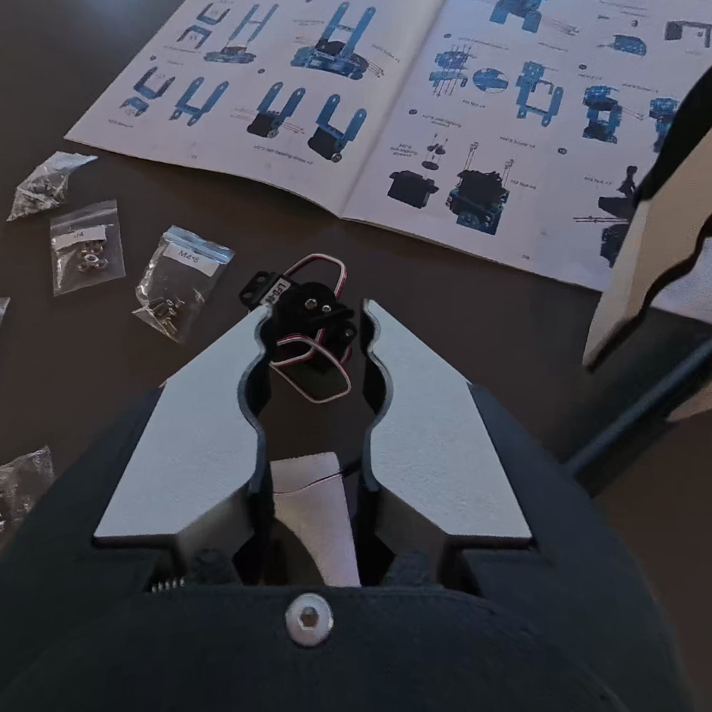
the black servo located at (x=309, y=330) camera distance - 0.156 metres.
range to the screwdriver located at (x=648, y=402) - 0.179 metres.
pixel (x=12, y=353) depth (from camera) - 0.195 metres.
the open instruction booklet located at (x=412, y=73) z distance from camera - 0.276 metres.
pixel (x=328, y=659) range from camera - 0.048 metres.
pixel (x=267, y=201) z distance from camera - 0.236 metres.
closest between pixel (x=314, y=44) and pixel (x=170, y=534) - Pixel (x=170, y=534).
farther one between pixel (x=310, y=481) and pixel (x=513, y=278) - Pixel (x=513, y=278).
